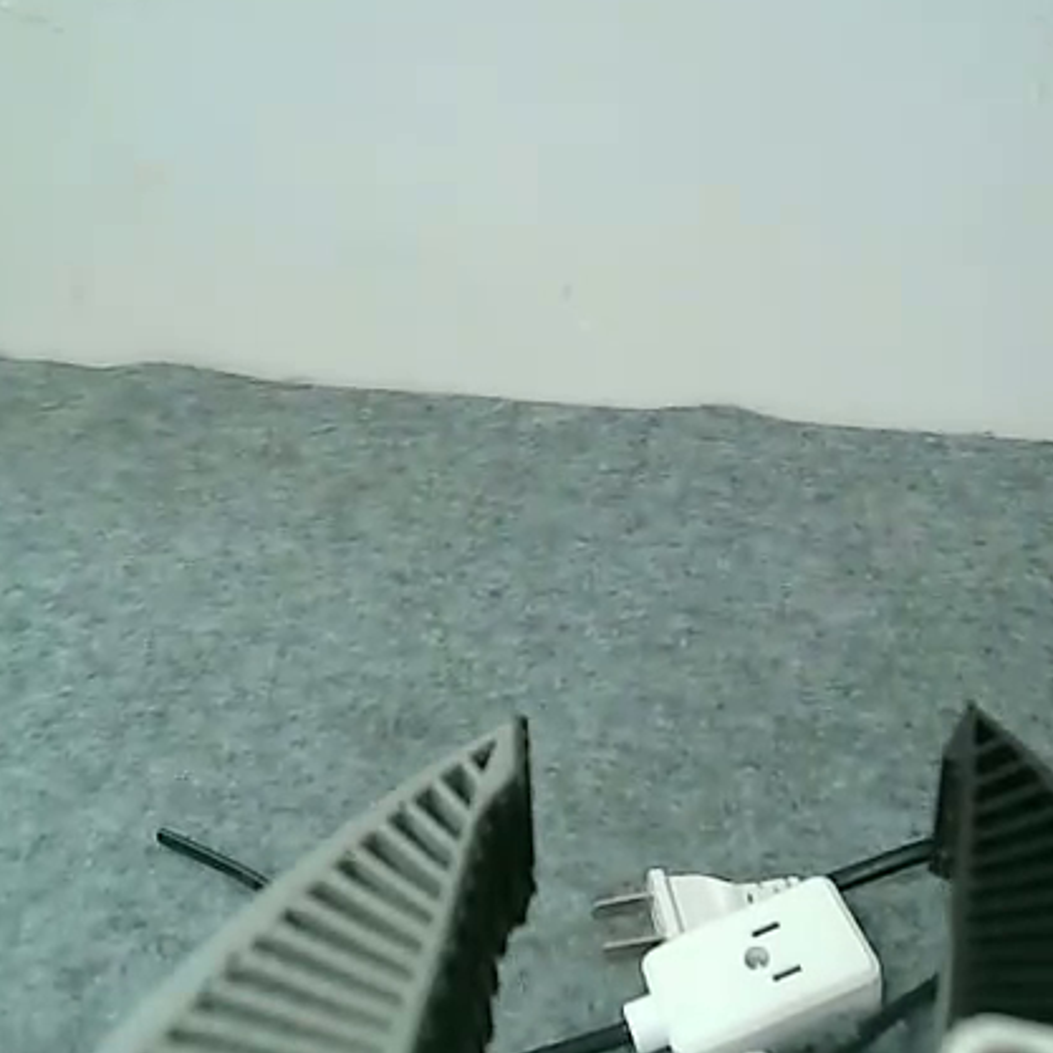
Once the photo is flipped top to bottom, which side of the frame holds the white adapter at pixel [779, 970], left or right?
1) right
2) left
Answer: 1
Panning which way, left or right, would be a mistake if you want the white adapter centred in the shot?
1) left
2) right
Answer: 1
